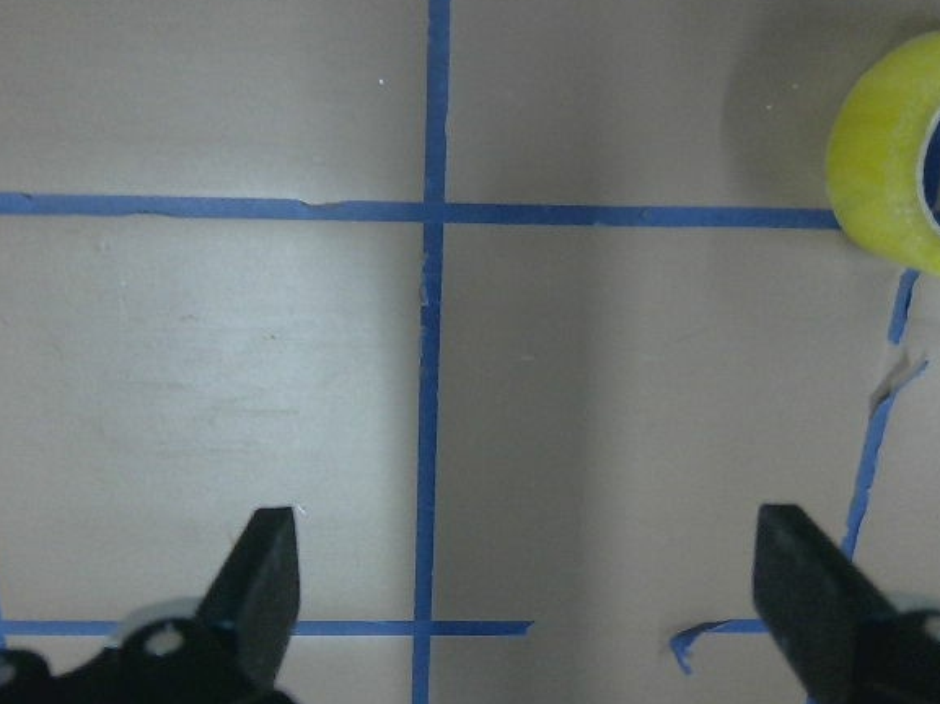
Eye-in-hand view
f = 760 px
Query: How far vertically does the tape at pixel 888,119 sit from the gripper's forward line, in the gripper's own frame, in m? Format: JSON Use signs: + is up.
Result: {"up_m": 0.095}
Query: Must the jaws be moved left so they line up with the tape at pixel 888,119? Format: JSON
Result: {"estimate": false}
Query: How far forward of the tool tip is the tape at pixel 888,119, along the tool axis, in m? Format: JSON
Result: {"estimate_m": 0.184}
